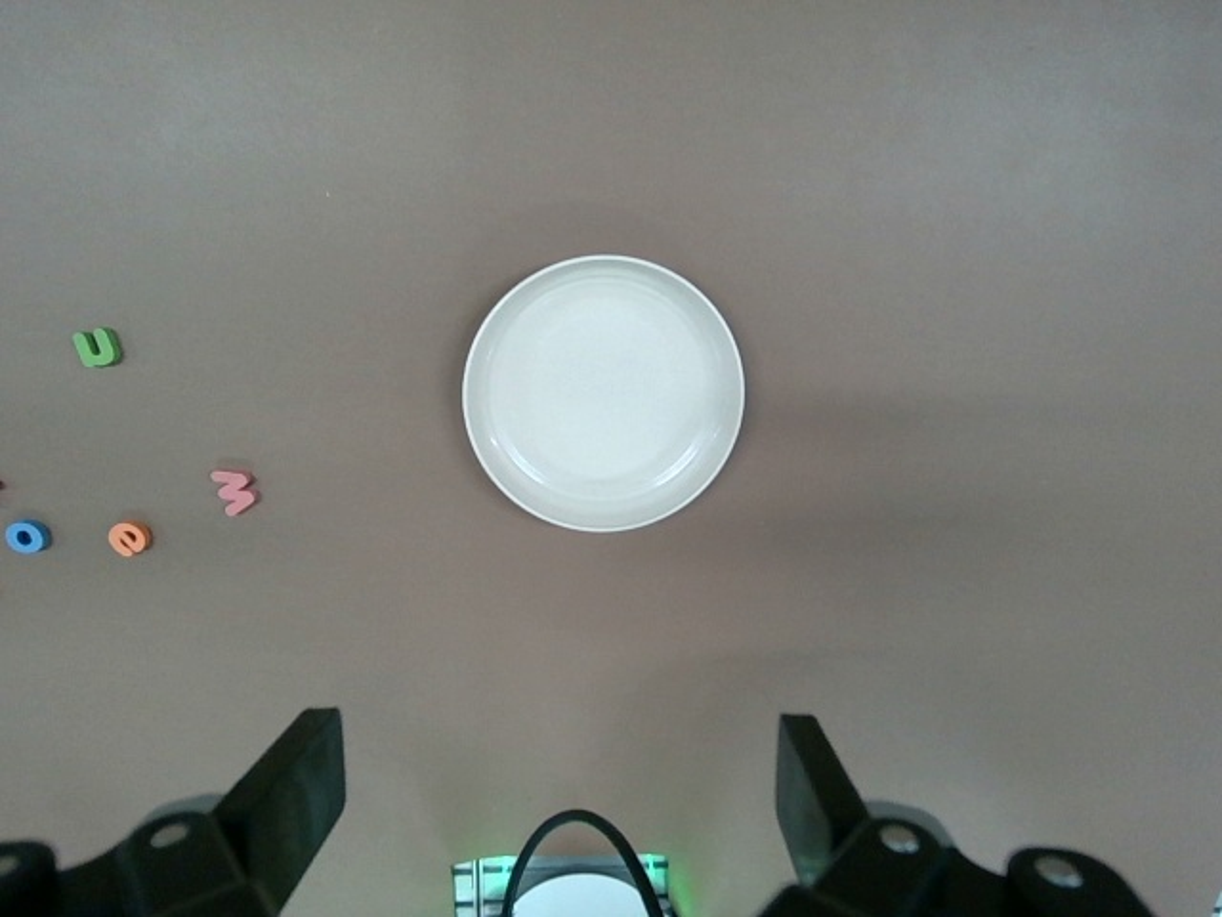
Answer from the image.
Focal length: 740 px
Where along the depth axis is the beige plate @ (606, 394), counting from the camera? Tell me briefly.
In this image, the depth of the beige plate @ (606, 394) is roughly 54.0 cm.
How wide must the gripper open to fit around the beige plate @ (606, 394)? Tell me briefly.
In reality, the beige plate @ (606, 394) is 20.0 cm wide.
